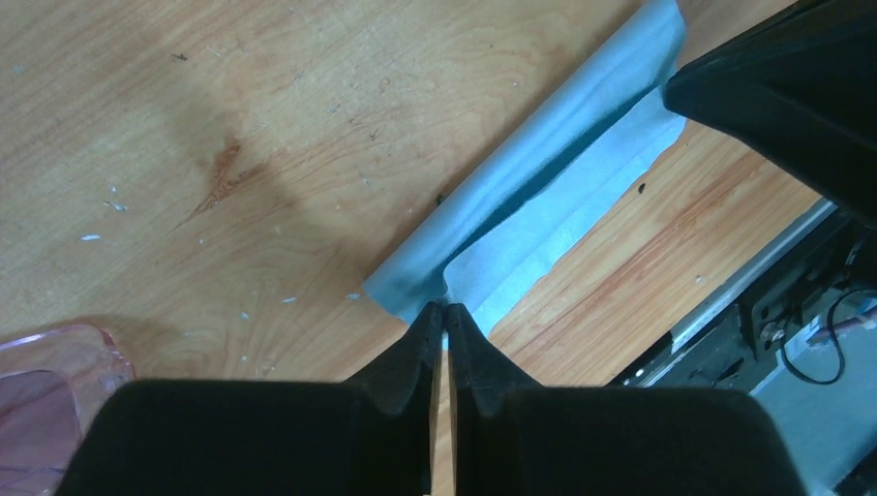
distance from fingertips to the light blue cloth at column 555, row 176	62 mm
